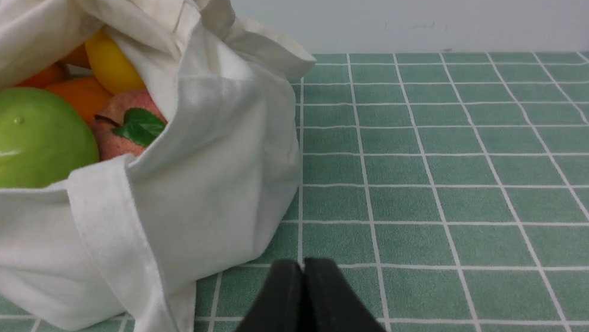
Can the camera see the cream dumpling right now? no
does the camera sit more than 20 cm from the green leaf yes
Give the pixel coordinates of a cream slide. not in the image
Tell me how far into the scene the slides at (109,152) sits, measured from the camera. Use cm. no slides in this image
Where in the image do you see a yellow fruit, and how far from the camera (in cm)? (112,66), 36.8 cm
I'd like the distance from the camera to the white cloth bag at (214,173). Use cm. roughly 27.1 cm
